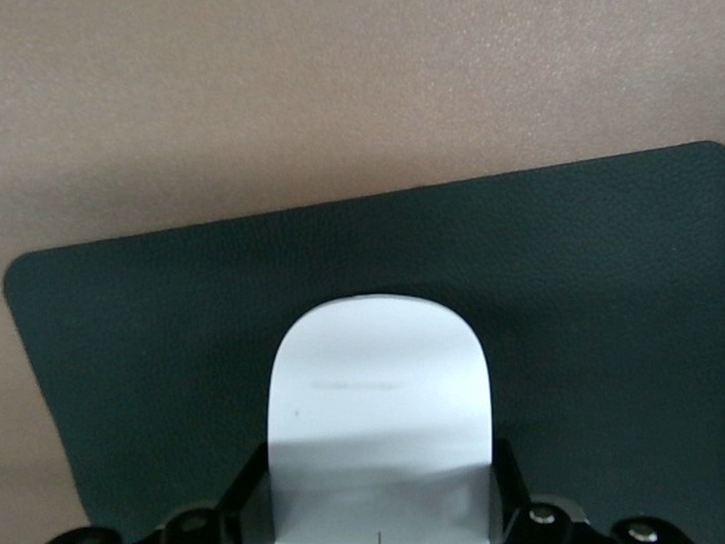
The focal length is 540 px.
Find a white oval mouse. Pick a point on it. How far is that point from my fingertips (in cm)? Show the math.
Where the fingertips would meet: at (385, 465), depth ≈ 16.4 cm
White oval mouse: at (379, 408), depth ≈ 14.4 cm
Forward = object depth − fingertip depth = 14.4 − 16.4 = -2.0 cm
Right of the fingertips ≈ 0.0 cm
Down from the fingertips ≈ -2.3 cm
Total distance = √(forward² + right² + down²) = √((-2.0)² + 0.0² + (-2.3)²) = 3.0 cm
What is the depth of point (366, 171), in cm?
14.3
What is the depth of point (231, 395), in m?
0.159
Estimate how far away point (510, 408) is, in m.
0.164
